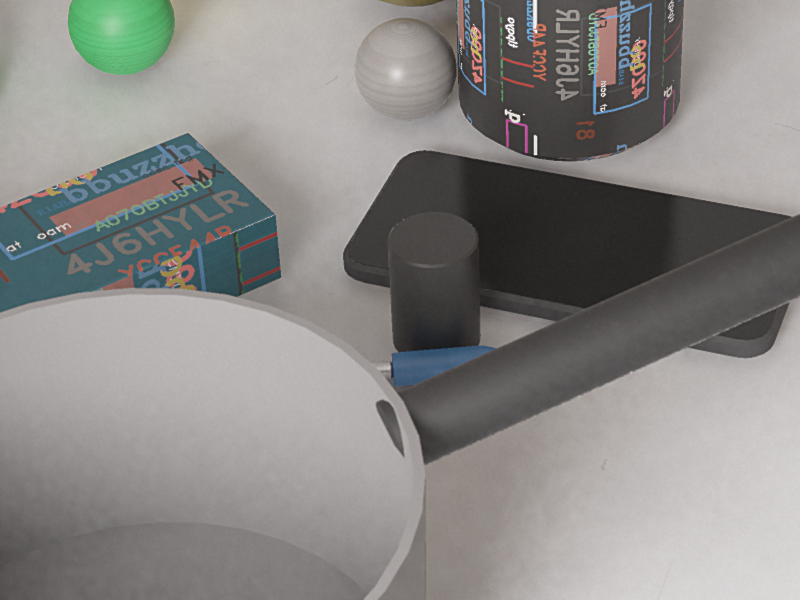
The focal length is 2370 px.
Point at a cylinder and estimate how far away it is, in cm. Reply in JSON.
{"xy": [434, 282], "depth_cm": 78.9}
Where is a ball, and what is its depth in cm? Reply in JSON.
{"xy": [405, 69], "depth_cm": 90.0}
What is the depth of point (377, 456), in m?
0.681
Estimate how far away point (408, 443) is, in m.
0.644
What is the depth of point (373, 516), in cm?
70.0
